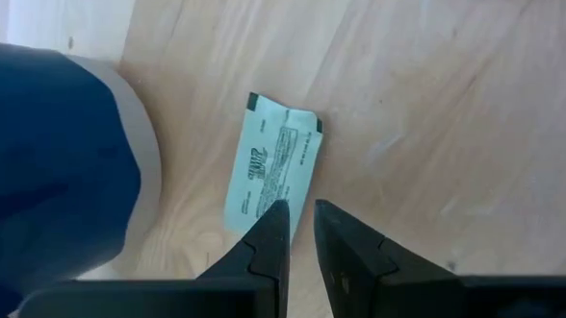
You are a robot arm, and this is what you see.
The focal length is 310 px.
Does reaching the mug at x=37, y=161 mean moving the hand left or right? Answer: left
